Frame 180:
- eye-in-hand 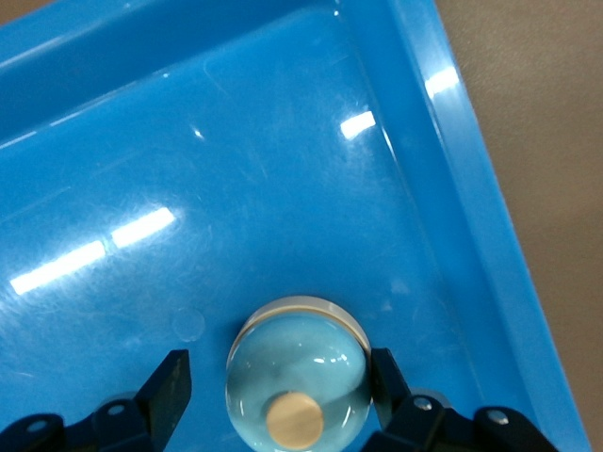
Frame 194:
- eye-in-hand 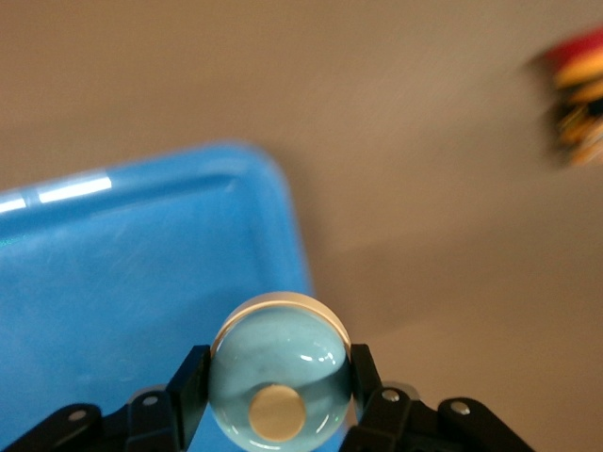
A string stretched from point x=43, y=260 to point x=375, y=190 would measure 9.0 inches.
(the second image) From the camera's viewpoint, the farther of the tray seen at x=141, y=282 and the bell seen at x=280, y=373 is the tray.
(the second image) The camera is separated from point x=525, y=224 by 10.2 inches.
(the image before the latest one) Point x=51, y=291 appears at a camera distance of 6.7 inches.
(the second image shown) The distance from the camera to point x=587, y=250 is 10.4 inches.
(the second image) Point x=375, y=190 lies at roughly 9.9 inches from the camera.
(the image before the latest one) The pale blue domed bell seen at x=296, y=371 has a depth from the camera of 5.2 inches.
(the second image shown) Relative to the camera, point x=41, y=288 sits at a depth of 9.7 inches.
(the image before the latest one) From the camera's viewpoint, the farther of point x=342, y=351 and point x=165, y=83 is point x=165, y=83.
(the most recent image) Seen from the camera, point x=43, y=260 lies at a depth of 9.6 inches.
